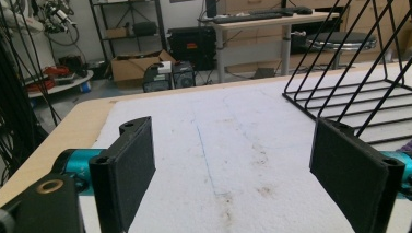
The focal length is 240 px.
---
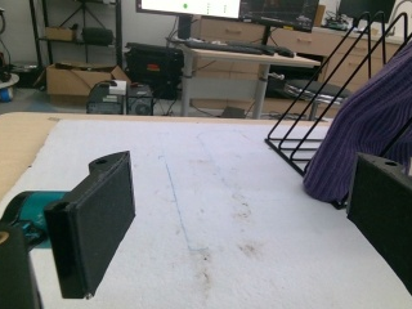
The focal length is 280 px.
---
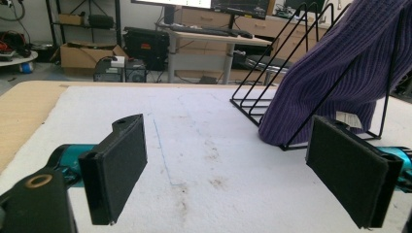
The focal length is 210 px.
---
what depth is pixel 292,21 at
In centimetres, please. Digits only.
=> 266
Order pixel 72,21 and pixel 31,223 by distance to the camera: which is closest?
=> pixel 31,223
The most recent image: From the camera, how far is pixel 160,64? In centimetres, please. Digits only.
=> 270
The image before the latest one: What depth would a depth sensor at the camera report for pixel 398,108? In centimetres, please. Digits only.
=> 24
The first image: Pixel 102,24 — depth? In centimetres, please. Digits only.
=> 296
